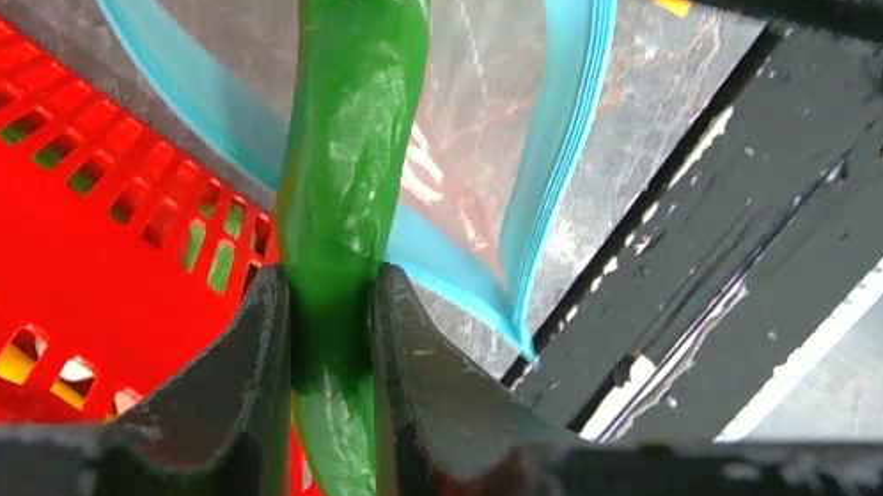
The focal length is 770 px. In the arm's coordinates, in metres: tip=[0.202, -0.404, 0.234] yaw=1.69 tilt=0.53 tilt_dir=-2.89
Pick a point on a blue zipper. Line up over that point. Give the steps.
Blue zipper: pixel (575, 107)
Going straight down, the gripper lands at: (335, 275)
Gap right in the image ≈ 0.046 m
Gap up in the image ≈ 0.031 m
Image right, in the arm's axes = (cos(yaw), sin(yaw)) = (cos(1.69), sin(1.69)) = (-0.119, 0.993)
Image up, in the arm's axes = (-sin(yaw), cos(yaw)) = (-0.993, -0.119)
Move = gap right × image right + gap up × image up = 0.046 × (-0.119, 0.993) + 0.031 × (-0.993, -0.119) = (-0.036, 0.042) m
Goal = tip + move = (0.202, -0.404) + (-0.036, 0.042) = (0.166, -0.362) m
Length of the move = √((-0.036)² + 0.042²) = 0.055 m
Lined up before the move (within 0.02 m)? 0.055 ≥ 0.02, so no
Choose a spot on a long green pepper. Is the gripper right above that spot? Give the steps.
Long green pepper: pixel (348, 89)
Going straight down, the gripper lands at: (335, 275)
Gap right in the image ≈ 0.004 m
Gap up in the image ≈ 0.042 m
Image right, in the arm's axes = (cos(yaw), sin(yaw)) = (cos(1.69), sin(1.69)) = (-0.119, 0.993)
Image up, in the arm's axes = (-sin(yaw), cos(yaw)) = (-0.993, -0.119)
Move = gap right × image right + gap up × image up = 0.004 × (-0.119, 0.993) + 0.042 × (-0.993, -0.119) = (-0.042, -0.001) m
Goal = tip + move = (0.202, -0.404) + (-0.042, -0.001) = (0.160, -0.405) m
Length of the move = √((-0.042)² + (-0.001)²) = 0.042 m
Lined up (within 0.02 m)? 0.042 ≥ 0.02, so no
